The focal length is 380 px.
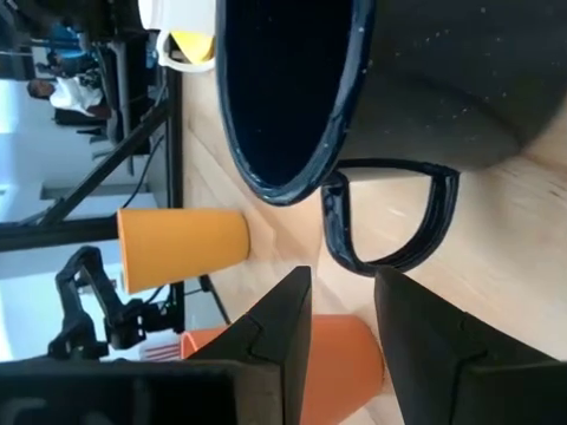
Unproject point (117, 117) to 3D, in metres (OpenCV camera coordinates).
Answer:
(-0.450, -0.259, 1.071)

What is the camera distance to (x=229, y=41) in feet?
0.483

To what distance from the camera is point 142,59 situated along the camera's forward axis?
100.7cm

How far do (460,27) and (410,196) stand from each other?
4.28 inches

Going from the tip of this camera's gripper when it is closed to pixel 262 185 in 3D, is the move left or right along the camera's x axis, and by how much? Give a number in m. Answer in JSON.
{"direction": "left", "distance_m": 0.025}

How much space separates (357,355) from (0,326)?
5106 millimetres

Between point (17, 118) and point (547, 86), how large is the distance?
516.9 cm

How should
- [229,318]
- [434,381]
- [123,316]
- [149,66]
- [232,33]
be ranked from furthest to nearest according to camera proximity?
1. [149,66]
2. [123,316]
3. [229,318]
4. [232,33]
5. [434,381]

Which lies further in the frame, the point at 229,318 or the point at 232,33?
the point at 229,318

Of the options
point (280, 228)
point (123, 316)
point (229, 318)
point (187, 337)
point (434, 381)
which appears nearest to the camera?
point (434, 381)

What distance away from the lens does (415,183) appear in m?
0.186

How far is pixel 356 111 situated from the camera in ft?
0.295

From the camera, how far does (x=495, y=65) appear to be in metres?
0.099

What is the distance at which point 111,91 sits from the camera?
106.9 centimetres

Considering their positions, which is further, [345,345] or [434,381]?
[345,345]

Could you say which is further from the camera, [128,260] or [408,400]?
[128,260]

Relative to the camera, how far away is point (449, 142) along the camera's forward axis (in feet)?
0.372

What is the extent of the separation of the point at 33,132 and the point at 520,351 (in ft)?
17.092

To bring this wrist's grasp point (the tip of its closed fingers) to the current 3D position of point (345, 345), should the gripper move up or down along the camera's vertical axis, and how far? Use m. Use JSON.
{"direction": "down", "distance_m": 0.057}

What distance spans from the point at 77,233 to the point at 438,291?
672mm

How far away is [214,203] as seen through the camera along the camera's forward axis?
1.765 ft

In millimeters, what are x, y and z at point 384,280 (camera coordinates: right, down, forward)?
(25, 17, 94)

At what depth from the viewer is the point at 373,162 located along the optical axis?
110mm

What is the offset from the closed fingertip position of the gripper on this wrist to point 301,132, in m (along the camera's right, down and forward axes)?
(-0.011, -0.051, 0.045)

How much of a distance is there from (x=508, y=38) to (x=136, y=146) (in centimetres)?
65.7

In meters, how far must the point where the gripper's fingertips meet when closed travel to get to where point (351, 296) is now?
0.145

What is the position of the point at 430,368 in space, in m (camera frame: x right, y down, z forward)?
(0.027, 0.029, 0.068)
